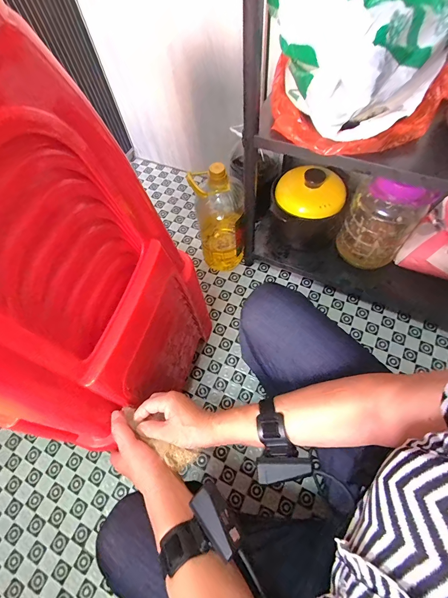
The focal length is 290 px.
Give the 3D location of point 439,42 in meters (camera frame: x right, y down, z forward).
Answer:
(0.305, -0.362, 0.416)

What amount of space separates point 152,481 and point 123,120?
1.234 m

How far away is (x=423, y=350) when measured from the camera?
842 mm

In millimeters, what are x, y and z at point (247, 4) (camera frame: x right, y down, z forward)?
(32, -400, 400)

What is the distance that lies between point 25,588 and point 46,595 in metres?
0.053

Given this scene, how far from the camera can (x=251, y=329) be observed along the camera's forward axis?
460 mm

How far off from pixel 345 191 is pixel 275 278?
1.068 feet

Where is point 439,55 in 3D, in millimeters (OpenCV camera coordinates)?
(317, -358, 434)

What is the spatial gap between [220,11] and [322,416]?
90.2 centimetres

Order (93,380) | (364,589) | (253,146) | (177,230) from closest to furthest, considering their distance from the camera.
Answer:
(364,589)
(93,380)
(253,146)
(177,230)

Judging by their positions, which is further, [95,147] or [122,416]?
[122,416]

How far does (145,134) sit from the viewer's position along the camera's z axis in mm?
1170

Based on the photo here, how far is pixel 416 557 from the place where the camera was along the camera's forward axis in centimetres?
19.5

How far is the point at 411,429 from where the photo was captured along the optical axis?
277mm

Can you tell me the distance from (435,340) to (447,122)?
59.7cm

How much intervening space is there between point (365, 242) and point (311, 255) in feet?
0.574

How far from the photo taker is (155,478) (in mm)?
387

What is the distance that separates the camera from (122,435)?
0.416 meters

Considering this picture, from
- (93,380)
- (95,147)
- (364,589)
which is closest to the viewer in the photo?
(364,589)

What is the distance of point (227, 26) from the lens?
715 mm

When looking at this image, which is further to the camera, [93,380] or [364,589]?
[93,380]

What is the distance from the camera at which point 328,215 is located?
81.2 centimetres

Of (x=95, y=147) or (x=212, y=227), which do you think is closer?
(x=95, y=147)
